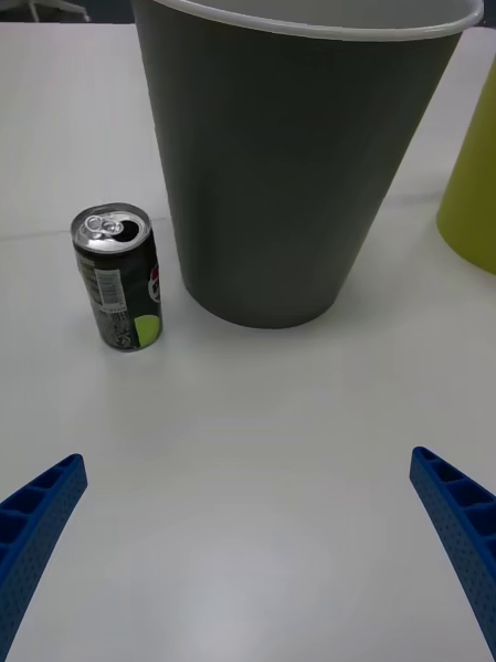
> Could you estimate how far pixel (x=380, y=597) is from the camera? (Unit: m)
About 0.25 m.
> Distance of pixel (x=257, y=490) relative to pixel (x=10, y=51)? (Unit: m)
About 0.80 m.
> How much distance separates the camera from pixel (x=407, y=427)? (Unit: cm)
About 33 cm.
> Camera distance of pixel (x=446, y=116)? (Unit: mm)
About 699 mm.
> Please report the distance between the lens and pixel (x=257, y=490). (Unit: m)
About 0.29 m.
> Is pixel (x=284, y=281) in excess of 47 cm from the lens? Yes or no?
No.
